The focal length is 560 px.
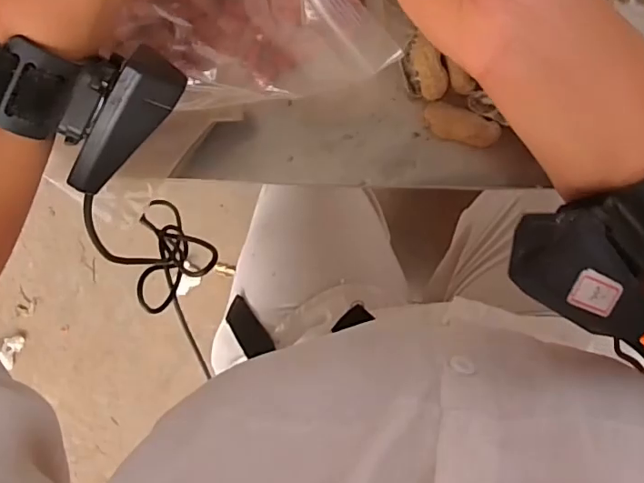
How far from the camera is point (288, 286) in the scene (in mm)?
547

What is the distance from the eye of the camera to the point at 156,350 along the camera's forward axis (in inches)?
46.40

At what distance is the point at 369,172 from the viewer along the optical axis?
287 millimetres

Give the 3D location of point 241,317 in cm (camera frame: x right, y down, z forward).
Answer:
(-8.2, 7.8, 55.9)

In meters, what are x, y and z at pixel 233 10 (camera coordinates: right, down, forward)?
(-0.051, -0.126, 0.288)

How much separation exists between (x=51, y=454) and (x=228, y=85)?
21.0cm

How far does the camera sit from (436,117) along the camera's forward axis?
0.272 m

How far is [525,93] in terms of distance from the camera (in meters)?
0.188

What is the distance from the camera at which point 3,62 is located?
179 mm

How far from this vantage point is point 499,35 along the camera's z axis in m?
0.179

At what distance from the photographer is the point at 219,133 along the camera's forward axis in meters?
0.303

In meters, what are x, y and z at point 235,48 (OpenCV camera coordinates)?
(-0.049, -0.105, 0.293)

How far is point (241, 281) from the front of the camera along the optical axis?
0.582 m
